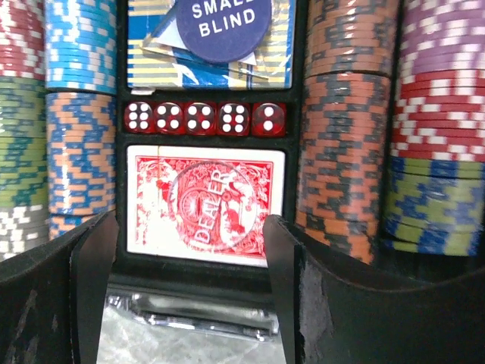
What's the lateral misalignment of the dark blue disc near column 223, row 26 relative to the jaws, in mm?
My estimate is 16 mm right.
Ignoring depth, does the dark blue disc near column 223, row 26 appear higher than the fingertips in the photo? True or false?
True.
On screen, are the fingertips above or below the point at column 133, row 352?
In the photo, the fingertips are above the point at column 133, row 352.
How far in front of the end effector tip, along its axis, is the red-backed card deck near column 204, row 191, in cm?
Something like 3.3 cm.
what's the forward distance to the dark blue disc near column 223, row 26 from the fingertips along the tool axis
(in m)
0.080 m.
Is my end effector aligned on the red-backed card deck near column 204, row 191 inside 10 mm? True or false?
false
